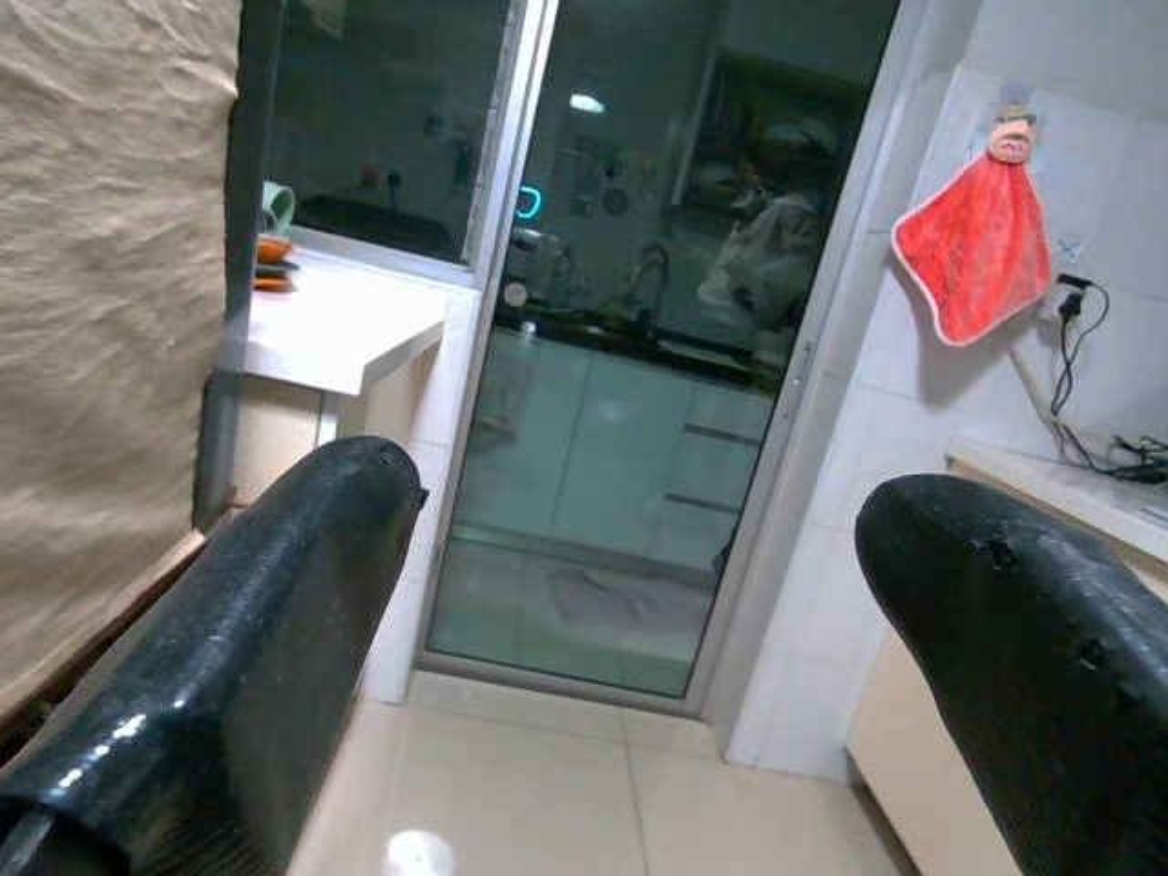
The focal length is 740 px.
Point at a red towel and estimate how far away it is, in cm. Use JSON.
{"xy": [982, 247], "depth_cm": 109.9}
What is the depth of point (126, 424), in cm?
40.8
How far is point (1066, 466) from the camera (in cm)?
120.1
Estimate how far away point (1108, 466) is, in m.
1.209
